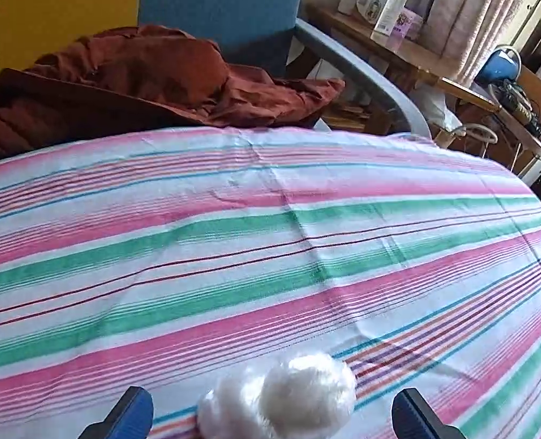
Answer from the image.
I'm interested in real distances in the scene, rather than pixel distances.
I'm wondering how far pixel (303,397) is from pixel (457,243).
23.5 centimetres
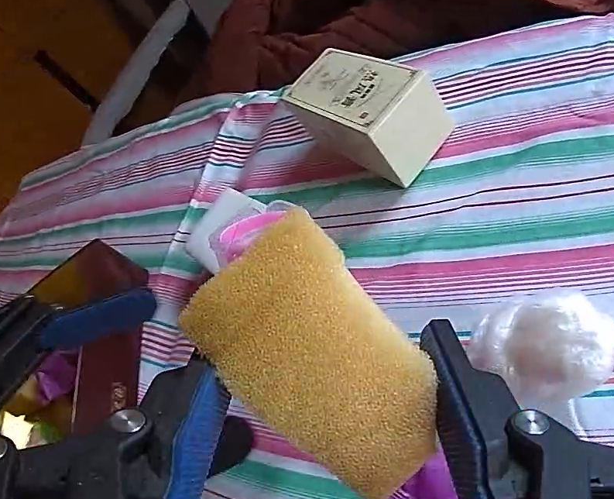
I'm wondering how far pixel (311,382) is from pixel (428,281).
15.2 centimetres
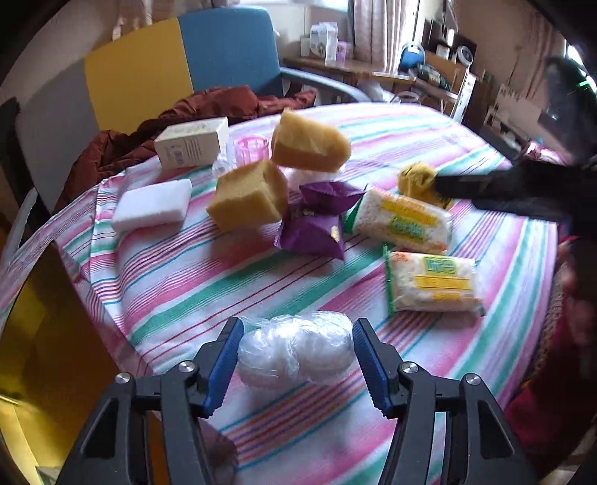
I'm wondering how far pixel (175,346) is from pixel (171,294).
4.6 centimetres
